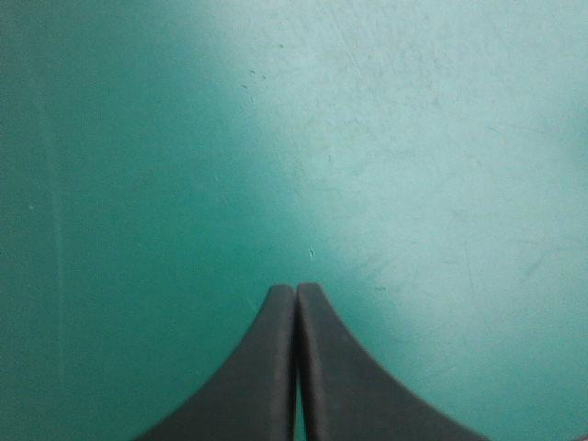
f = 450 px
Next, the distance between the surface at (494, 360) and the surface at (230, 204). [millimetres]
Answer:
193
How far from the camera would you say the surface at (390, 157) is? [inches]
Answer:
12.1
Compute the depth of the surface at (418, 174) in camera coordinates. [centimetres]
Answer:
30.2
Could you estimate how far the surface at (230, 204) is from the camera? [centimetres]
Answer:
31.4
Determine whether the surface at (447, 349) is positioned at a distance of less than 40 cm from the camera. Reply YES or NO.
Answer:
YES
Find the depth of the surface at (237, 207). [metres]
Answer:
0.313
